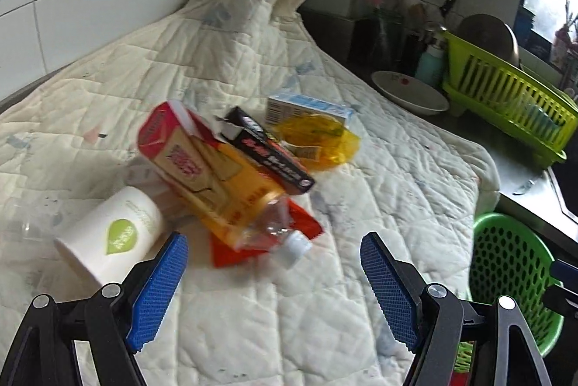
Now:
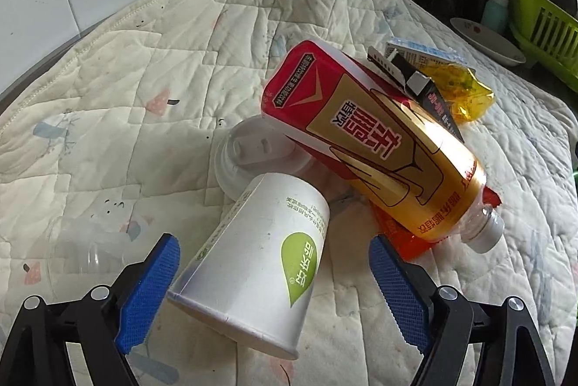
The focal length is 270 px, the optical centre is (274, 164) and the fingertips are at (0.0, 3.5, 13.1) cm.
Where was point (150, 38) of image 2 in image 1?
[93, 86]
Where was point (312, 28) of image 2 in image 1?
[217, 84]
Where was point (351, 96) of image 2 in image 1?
[178, 140]
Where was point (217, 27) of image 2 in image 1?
[144, 80]
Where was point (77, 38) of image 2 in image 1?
[44, 79]
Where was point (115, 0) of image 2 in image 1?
[73, 52]
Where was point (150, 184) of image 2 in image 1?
[75, 191]
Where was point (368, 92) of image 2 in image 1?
[188, 138]
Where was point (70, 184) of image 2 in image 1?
[26, 183]
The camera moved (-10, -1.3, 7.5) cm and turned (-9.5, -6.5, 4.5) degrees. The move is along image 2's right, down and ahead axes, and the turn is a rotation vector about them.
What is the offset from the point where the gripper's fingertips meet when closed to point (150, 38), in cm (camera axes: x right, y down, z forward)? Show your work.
Same point in image 1: (93, 86)
Lens distortion: too large to triangulate
Depth by eye ~ 22.8 cm
Right of the camera ~ -12.3 cm
Down from the camera ~ -12.6 cm
Offset = (right, down, depth) - fingertips = (-12.3, -12.6, 22.8) - (0.0, 3.5, 13.1) = (-12.3, -16.1, 9.7) cm
Would closing now pinch that exact spot? no
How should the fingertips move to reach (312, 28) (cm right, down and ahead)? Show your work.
Same point in image 1: (217, 84)
Lens distortion: too large to triangulate
Depth by eye ~ 29.6 cm
Right of the camera ~ 4.6 cm
Down from the camera ~ -16.5 cm
Offset = (right, down, depth) - fingertips = (4.6, -16.5, 29.6) - (0.0, 3.5, 13.1) = (4.6, -20.0, 16.5) cm
Would closing now pinch that exact spot? no
